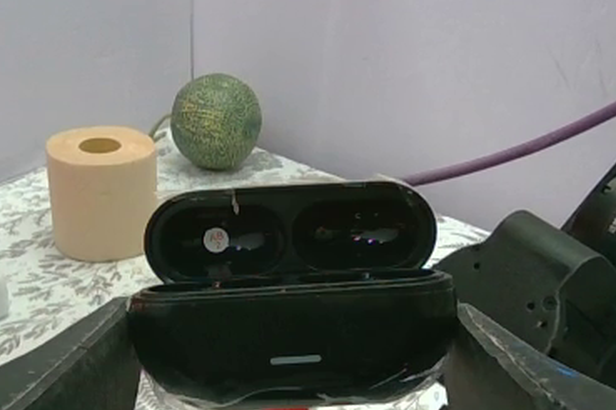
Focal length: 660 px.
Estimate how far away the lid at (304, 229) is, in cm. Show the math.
True size ~ 6.6 cm
Edge pixels: (145, 239), (435, 222)
Size in the image = sqrt((435 - 145)**2 + (239 - 222)**2) = 290 px
Distance = focal length * true size / size in the image = 660 * 6.6 / 290 = 15.0 cm
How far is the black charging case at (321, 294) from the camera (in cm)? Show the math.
True size ~ 6.4 cm
Edge pixels: (130, 306), (452, 286)
Size in the image = sqrt((452 - 130)**2 + (306 - 286)**2) = 323 px
Distance = focal length * true size / size in the image = 660 * 6.4 / 323 = 13.1 cm
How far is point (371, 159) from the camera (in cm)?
90.0
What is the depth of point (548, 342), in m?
0.214
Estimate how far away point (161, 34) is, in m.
0.952
